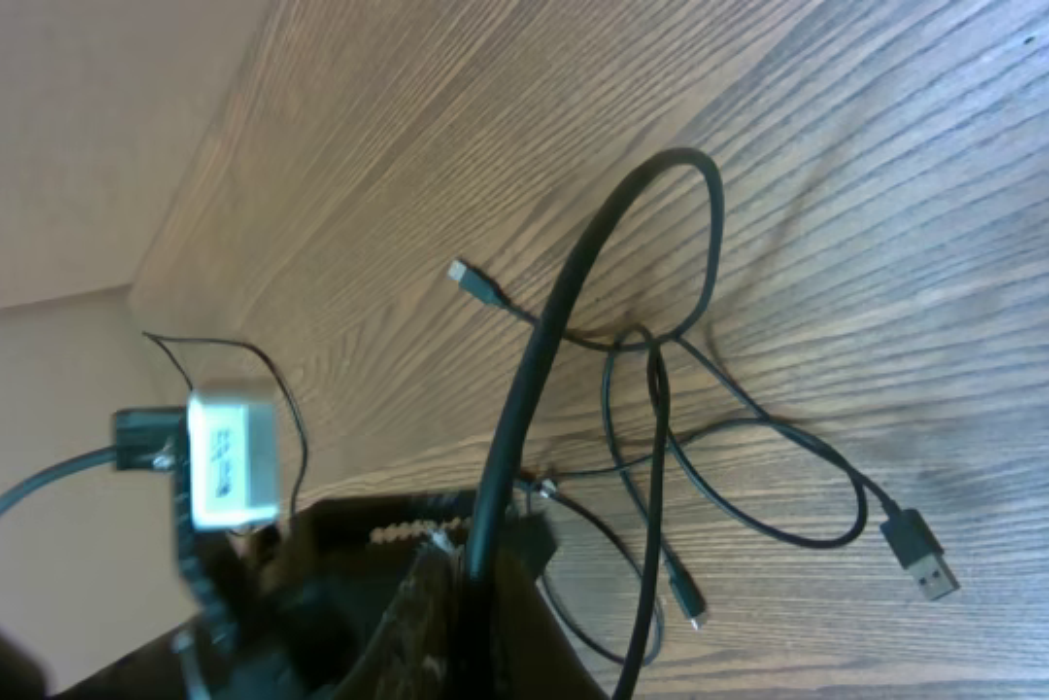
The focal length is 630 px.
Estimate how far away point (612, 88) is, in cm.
31.4
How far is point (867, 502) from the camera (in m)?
0.284
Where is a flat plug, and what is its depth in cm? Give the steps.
Position in the image: (917, 551)
Opposite edges: (893, 509), (945, 596)
Size in pixels = √((945 − 893)² + (596 − 509)²) = 101 px
Real size ≈ 4.1 cm
Depth = focal length × real size ÷ size in pixels = 630 × 4.1 ÷ 101 = 25.6 cm
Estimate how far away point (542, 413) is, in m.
0.415
